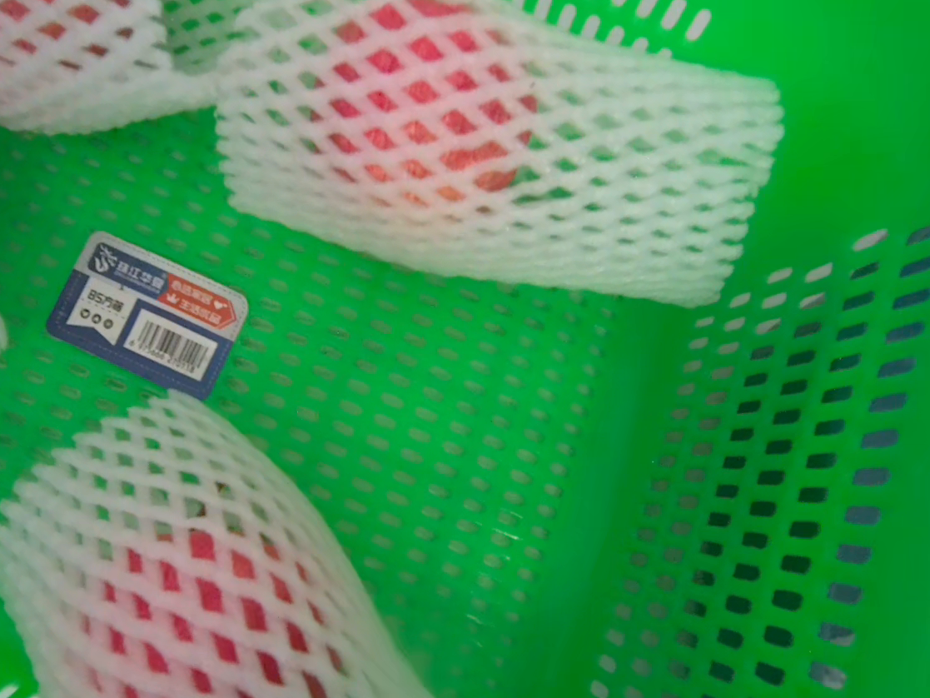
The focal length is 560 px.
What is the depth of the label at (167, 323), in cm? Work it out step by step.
True size ≈ 5.4 cm
Opposite edges: (68, 279), (229, 351)
Size in the image = √((229 − 68)² + (351 − 279)²) = 176 px
Depth = focal length × true size ÷ size in the image = 560 × 5.4 ÷ 176 = 17.2 cm
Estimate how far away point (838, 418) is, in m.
0.118
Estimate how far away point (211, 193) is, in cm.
18.1
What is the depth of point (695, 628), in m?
0.133
